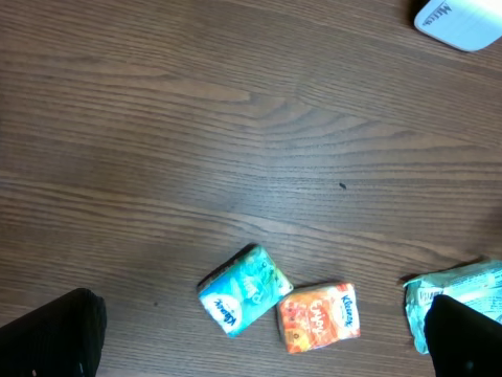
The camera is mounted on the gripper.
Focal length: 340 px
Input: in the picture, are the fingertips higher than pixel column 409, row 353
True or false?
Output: True.
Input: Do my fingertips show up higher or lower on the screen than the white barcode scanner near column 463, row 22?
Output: The fingertips are lower in the picture.
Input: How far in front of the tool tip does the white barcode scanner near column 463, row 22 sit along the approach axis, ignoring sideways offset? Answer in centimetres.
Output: 31.3 cm along the approach axis.
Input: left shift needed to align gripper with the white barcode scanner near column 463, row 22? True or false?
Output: false
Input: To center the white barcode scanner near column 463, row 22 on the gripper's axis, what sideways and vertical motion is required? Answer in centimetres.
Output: You'd move 20.6 cm to the right and 7.4 cm up.
